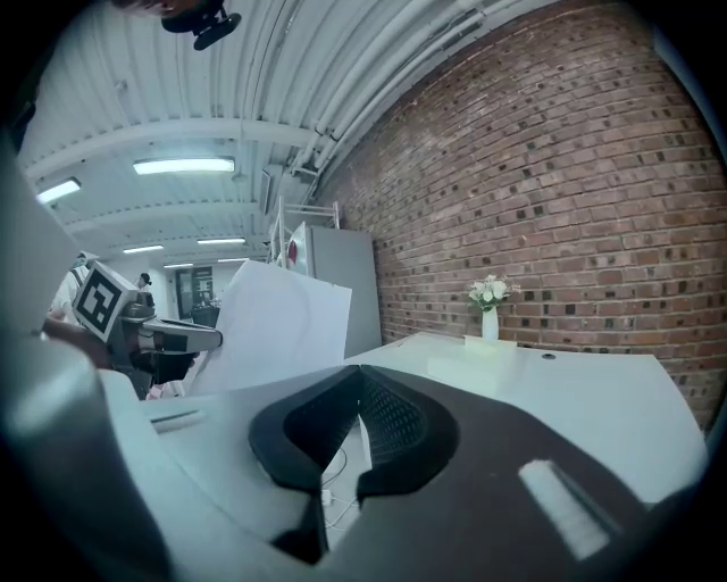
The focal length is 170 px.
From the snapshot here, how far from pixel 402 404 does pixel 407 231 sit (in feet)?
3.844

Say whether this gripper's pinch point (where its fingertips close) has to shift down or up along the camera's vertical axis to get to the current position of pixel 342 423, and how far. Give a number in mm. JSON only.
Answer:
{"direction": "down", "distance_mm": 27}

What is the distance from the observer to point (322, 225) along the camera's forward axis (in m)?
1.881

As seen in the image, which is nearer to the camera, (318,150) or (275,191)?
(318,150)

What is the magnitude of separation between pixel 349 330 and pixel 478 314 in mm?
817

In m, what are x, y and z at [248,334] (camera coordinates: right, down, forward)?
(-0.163, 0.070, 0.212)

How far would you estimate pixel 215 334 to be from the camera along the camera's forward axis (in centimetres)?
18.1

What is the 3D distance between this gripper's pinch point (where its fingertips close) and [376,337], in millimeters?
1284

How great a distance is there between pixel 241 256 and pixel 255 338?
208.34 inches

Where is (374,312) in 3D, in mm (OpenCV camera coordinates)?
(88, 208, 1332)

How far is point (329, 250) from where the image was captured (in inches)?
44.22

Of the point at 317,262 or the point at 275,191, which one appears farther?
the point at 275,191

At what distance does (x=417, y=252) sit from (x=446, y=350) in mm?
621

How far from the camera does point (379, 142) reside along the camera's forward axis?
123.0 cm

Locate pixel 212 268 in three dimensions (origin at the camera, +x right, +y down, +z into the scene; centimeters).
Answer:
(-461.7, -51.4, 428.4)

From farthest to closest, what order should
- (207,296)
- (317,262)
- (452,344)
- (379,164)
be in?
(207,296) → (379,164) → (317,262) → (452,344)

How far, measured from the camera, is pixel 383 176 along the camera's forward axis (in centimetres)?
125.4

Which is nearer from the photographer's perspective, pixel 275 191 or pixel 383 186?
pixel 383 186

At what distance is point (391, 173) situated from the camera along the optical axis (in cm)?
117.6

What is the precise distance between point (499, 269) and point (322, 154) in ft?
6.326

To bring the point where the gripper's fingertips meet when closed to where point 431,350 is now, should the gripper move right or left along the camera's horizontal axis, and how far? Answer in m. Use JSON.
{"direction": "right", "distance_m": 0.342}

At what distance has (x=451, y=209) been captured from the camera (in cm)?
84.3

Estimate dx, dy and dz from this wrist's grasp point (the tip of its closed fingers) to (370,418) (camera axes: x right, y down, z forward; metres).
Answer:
(0.012, 0.029, -0.017)

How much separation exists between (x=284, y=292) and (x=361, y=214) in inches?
57.10

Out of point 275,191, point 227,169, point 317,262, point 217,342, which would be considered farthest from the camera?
point 275,191

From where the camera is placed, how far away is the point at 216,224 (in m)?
3.237

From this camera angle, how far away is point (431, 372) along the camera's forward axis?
554mm
